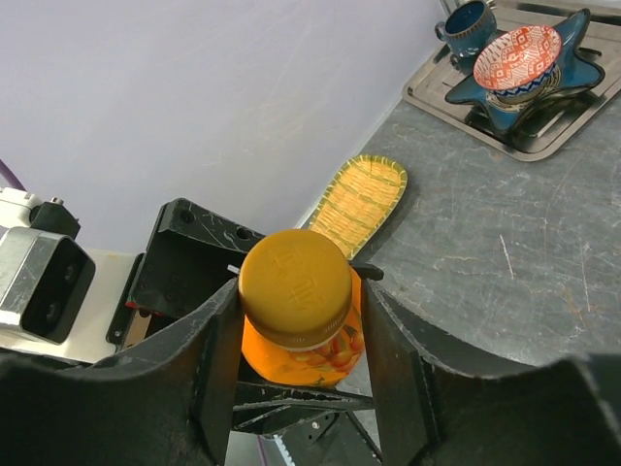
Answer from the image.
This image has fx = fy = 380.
The gap from the gripper tips to the bottle is around 2.0 centimetres.
